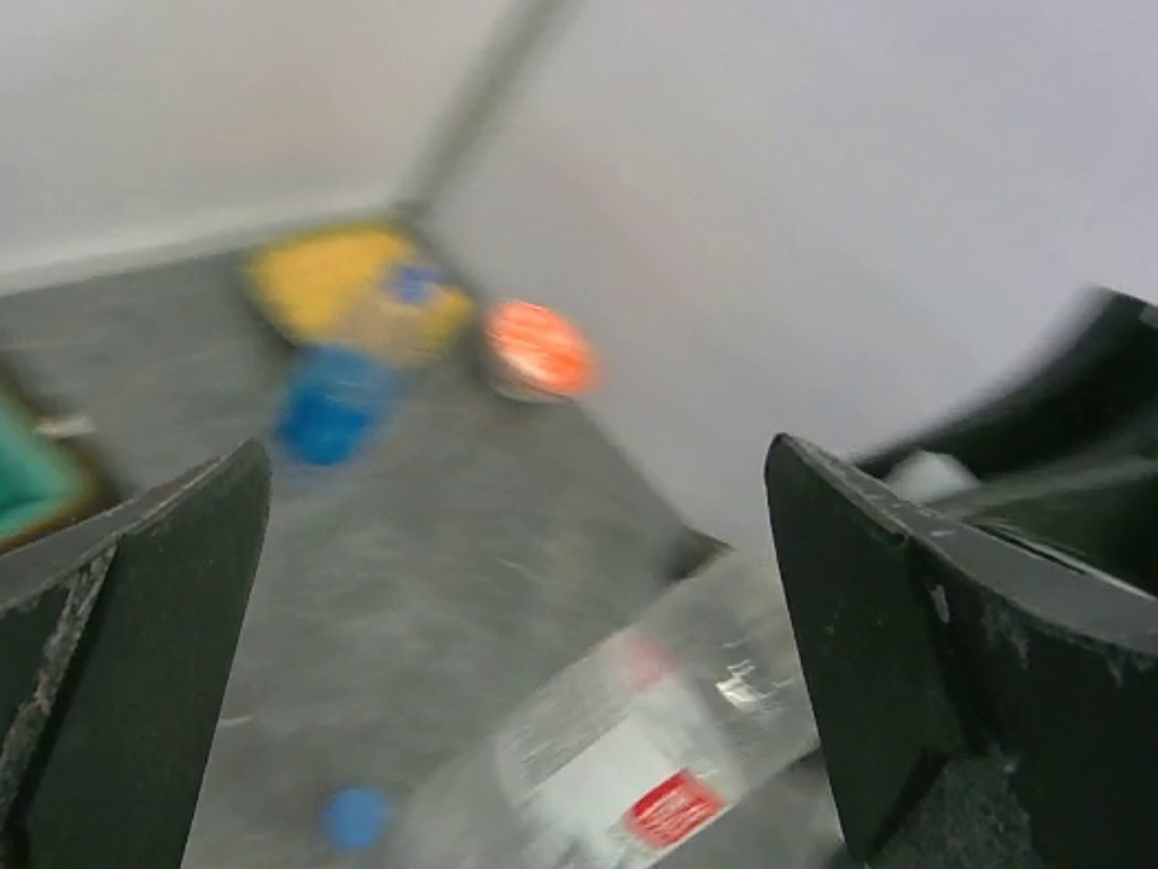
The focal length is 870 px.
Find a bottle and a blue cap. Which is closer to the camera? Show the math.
Bottle: pixel (342, 389), depth ≈ 58.2 cm
Blue cap: pixel (358, 812), depth ≈ 51.2 cm
Compare the depths: 51.2 < 58.2
Closer: blue cap
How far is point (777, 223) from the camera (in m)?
0.821
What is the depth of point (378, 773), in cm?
54.4
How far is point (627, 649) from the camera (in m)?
0.284
